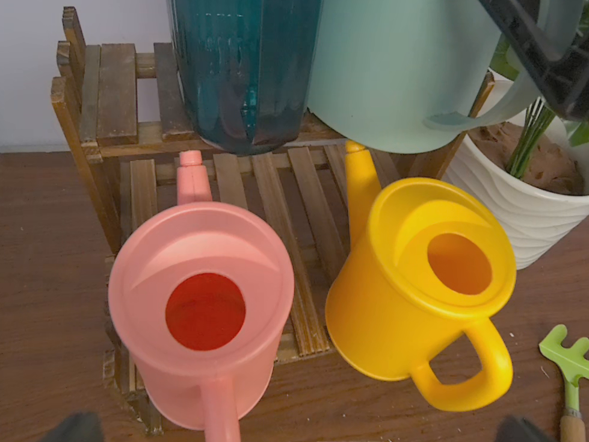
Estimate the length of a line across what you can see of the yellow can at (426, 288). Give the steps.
Actual size ≈ 14.2 cm
Edges: (413, 382), (442, 182)
Apparent size = √((442 - 413)² + (382 - 182)²) = 202 px
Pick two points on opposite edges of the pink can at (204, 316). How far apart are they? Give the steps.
Actual size ≈ 9.3 cm
Edges: (108, 284), (278, 341)
Apparent size = √((278 - 108)² + (341 - 284)²) = 179 px
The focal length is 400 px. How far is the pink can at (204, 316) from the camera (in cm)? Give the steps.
Depth = focal length · actual size / apparent size = 400 · 9.3 / 179 = 20.8 cm
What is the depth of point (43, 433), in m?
0.402
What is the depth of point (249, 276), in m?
0.224
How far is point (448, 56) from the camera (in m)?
0.240
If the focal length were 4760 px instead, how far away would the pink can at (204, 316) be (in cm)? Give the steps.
Depth = focal length · actual size / apparent size = 4760 · 9.3 / 179 = 247.3 cm
